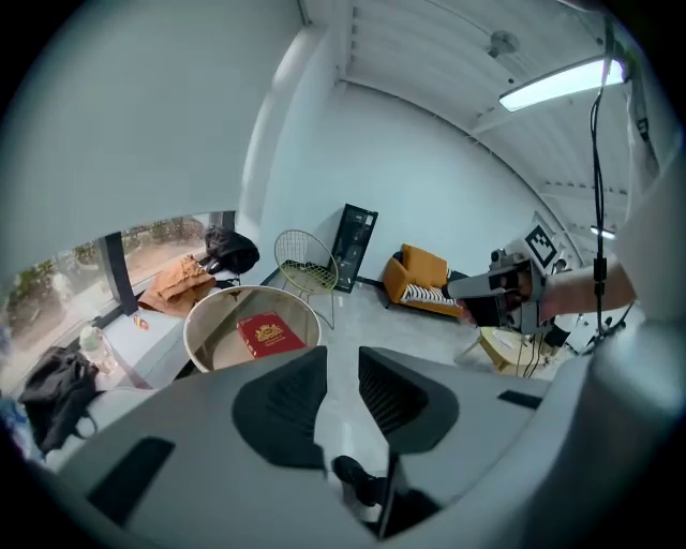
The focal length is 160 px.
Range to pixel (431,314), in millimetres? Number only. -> 2111
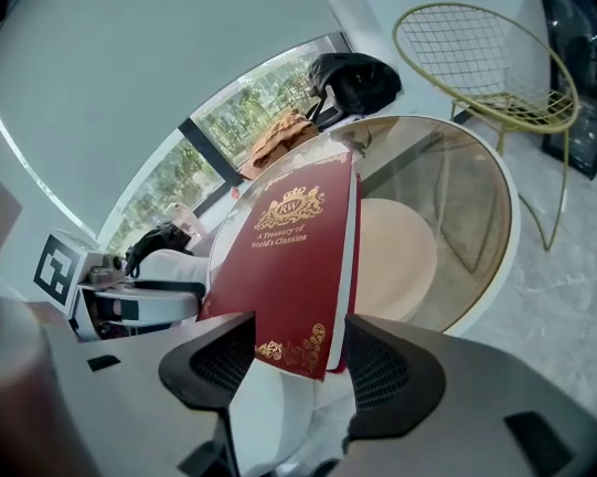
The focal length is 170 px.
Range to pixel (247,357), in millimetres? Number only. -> 83
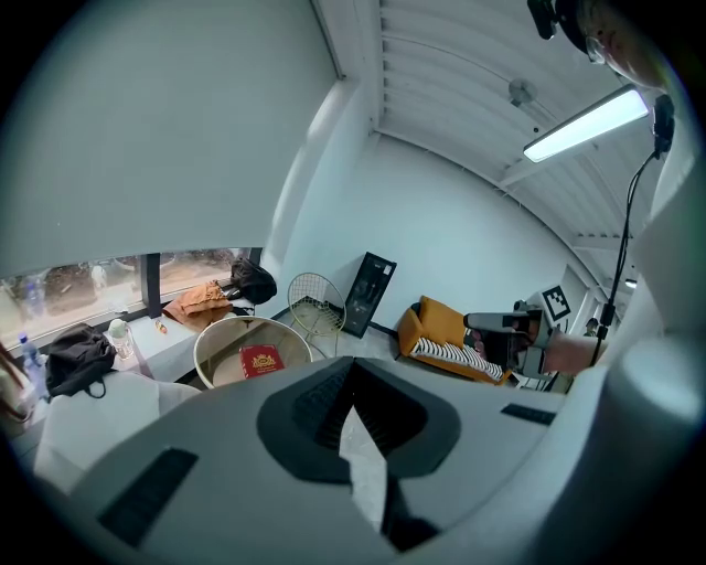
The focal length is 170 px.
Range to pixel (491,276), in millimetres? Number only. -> 2111
